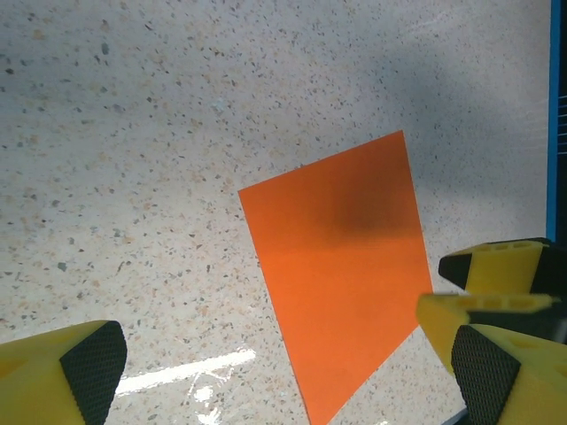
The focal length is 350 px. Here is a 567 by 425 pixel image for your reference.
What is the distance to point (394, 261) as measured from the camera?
31.8cm

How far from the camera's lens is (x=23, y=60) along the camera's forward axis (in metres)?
0.147

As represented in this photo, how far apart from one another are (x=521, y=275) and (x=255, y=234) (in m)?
0.178

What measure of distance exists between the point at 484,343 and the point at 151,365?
16.3cm

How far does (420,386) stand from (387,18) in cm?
35.8

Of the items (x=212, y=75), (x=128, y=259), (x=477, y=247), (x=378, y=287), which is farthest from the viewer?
(x=378, y=287)

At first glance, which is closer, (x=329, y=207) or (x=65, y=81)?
(x=65, y=81)

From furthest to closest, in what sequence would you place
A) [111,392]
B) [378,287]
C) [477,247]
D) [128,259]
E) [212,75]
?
[378,287]
[477,247]
[212,75]
[128,259]
[111,392]

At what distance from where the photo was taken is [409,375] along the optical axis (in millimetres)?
334

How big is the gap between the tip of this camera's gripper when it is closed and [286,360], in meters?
0.161

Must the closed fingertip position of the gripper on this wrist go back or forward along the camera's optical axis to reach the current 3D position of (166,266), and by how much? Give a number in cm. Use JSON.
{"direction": "forward", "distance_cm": 9.3}

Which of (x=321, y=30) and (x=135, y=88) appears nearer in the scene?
(x=135, y=88)

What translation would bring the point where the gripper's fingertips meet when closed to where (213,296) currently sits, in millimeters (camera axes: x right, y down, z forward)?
(-42, 16, 111)

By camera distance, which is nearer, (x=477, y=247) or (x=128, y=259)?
(x=128, y=259)

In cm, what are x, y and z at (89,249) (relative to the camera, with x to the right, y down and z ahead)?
(-9.2, 1.8, 16.3)

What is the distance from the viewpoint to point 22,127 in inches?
5.77

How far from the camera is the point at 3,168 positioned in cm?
14.3

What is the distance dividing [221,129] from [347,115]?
0.116 metres

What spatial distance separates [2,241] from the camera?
14.3cm

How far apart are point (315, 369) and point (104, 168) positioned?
19.9 cm

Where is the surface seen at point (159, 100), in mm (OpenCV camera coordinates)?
(-66, -59, 183)

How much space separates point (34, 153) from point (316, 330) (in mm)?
206

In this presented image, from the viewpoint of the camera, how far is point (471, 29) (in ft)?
1.366

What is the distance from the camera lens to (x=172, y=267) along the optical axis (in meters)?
0.188

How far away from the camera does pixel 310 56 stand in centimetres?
25.0

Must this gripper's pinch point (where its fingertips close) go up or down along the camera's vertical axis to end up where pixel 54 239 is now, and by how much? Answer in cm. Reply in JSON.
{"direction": "up", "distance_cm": 2.2}

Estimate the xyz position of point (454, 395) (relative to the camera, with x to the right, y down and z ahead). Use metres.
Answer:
(0.198, 0.212, 0.394)
